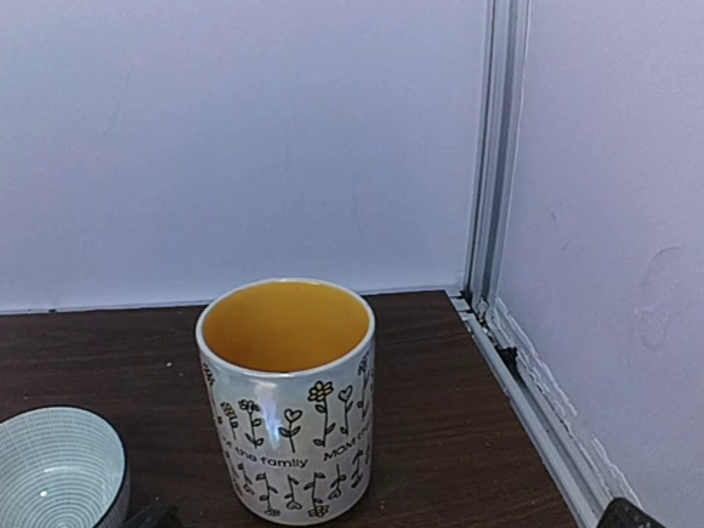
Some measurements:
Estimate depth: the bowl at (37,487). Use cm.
23.4cm
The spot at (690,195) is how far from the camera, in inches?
9.2in
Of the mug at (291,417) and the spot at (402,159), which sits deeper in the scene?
the spot at (402,159)
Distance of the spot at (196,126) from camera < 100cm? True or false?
true
